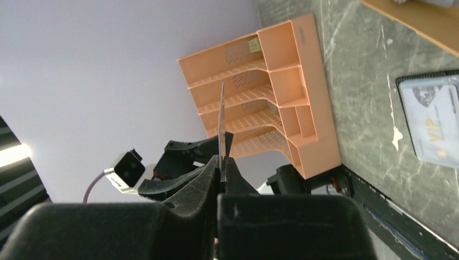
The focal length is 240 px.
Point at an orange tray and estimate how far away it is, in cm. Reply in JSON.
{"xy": [287, 67], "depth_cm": 46.0}
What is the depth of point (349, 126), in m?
0.434
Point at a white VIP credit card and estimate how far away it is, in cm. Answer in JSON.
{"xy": [429, 94], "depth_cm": 23.5}
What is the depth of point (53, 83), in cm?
70.9
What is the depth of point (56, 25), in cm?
67.2
